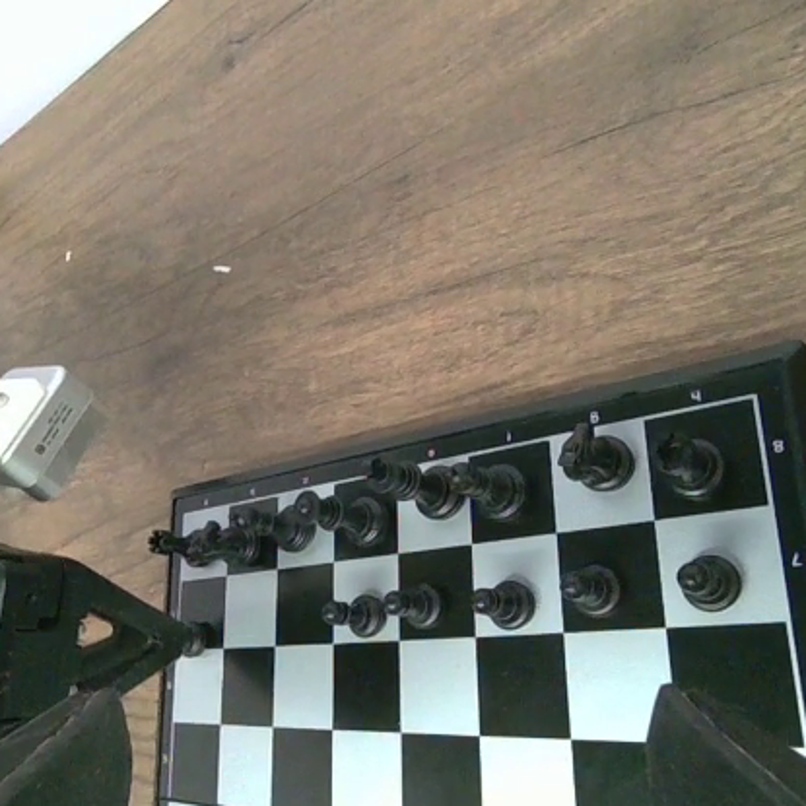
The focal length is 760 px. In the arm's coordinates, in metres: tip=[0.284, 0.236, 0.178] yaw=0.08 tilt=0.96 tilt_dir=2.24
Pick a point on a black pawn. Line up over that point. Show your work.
Black pawn: at (709, 581)
Spot straight below the gripper: (738, 723)
Error right in the image: about 0.004 m
Error up in the image: about 0.037 m
Image right, in the arm's axes = (cos(yaw), sin(yaw)) = (cos(0.08), sin(0.08)) = (0.997, 0.080)
Image up, in the arm's axes = (-sin(yaw), cos(yaw)) = (-0.080, 0.997)
Move = error right * image right + error up * image up = 0.004 * (0.997, 0.080) + 0.037 * (-0.080, 0.997) = (0.001, 0.037) m
New position = tip + move = (0.284, 0.236) + (0.001, 0.037) = (0.285, 0.273) m
Length of the move = sqrt(0.001^2 + 0.037^2) = 0.037 m
Lined up before moving (within 0.02 m)? 0.037 >= 0.02, so no
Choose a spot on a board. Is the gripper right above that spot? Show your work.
Board: at (403, 777)
Spot straight below the gripper: (738, 723)
Error right in the image: about -0.106 m
Error up in the image: about -0.020 m
Image right, in the arm's axes = (cos(yaw), sin(yaw)) = (cos(0.08), sin(0.08)) = (0.997, 0.080)
Image up, in the arm's axes = (-sin(yaw), cos(yaw)) = (-0.080, 0.997)
Move = error right * image right + error up * image up = -0.106 * (0.997, 0.080) + (-0.020) * (-0.080, 0.997) = (-0.104, -0.028) m
New position = tip + move = (0.284, 0.236) + (-0.104, -0.028) = (0.180, 0.208) m
Length of the move = sqrt((-0.104)^2 + (-0.028)^2) = 0.108 m
Lined up (within 0.02 m)? 0.108 >= 0.02, so no
